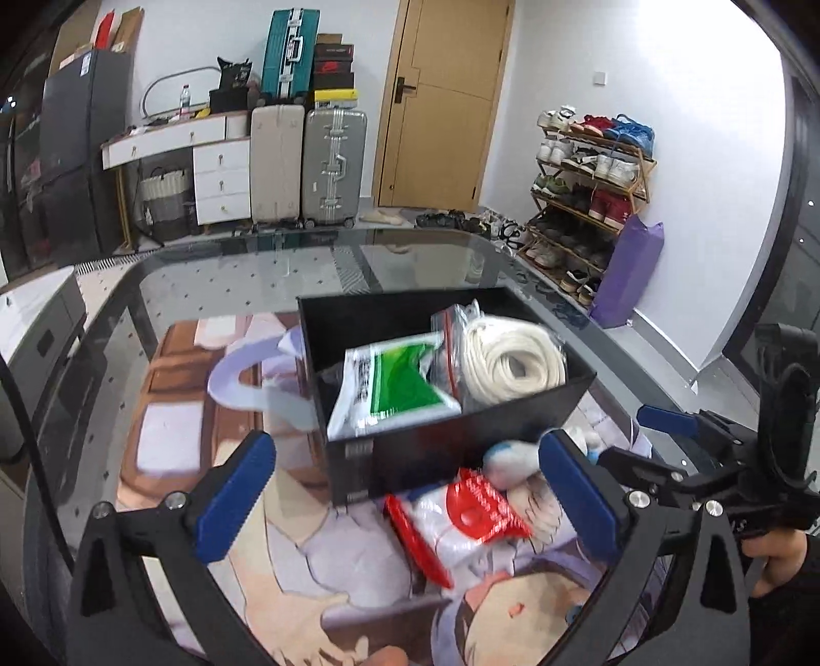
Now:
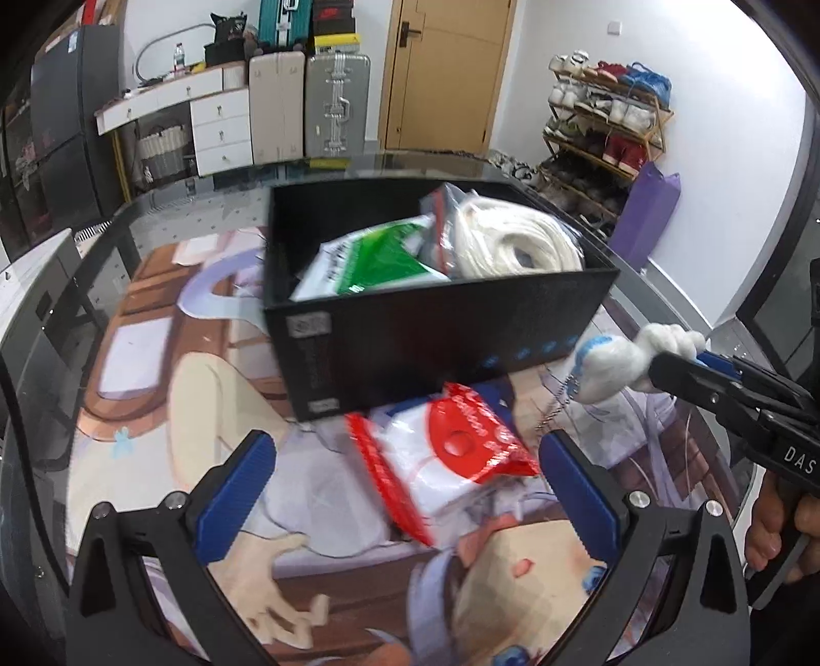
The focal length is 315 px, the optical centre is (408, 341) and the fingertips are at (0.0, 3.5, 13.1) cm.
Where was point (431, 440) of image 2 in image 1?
[449, 515]
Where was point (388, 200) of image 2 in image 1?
[402, 313]
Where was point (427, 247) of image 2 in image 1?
[438, 363]
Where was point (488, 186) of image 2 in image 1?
[487, 294]
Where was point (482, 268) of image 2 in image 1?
[484, 383]
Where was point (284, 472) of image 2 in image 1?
[327, 546]
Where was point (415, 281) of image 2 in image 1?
[435, 409]
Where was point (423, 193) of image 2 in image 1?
[434, 310]
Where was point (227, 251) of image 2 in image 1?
[248, 337]
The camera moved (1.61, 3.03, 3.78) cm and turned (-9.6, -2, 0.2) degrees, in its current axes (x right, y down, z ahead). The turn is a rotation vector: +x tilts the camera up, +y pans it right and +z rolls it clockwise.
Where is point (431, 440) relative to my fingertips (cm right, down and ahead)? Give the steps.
In image 1: (449, 515)
Lens distortion: too large to triangulate
Estimated depth ~ 12.4 cm
Right of the camera ~ 0.9 cm
Down from the camera ~ 4.1 cm
Offset = (right, down, depth) - fingertips = (0.9, 4.1, 12.4) - (0.0, 3.5, 13.1) = (0.9, 0.6, -0.7) cm
Between the fingers? yes
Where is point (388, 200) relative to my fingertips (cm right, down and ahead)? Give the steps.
In image 1: (402, 313)
Lens distortion: too large to triangulate
Estimated depth ~ 20.2 cm
Right of the camera ~ -1.4 cm
Down from the camera ~ -9.7 cm
Offset = (right, down, depth) - fingertips = (-1.4, -9.7, 20.2) - (0.0, 3.5, 13.1) = (-1.4, -13.2, 7.1) cm
Between the fingers? no
